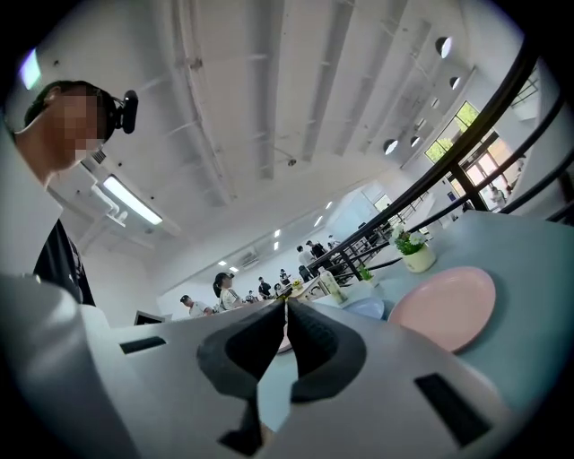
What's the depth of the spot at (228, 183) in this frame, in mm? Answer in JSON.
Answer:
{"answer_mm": 2667}
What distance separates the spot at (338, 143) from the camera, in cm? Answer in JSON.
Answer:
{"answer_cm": 378.4}
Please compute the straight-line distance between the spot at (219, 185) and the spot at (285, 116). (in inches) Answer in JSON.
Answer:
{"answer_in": 78.9}
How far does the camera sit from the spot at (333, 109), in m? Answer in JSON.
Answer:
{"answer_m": 2.594}
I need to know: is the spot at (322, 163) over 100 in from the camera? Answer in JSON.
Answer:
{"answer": true}
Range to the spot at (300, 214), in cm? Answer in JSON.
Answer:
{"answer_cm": 328.6}
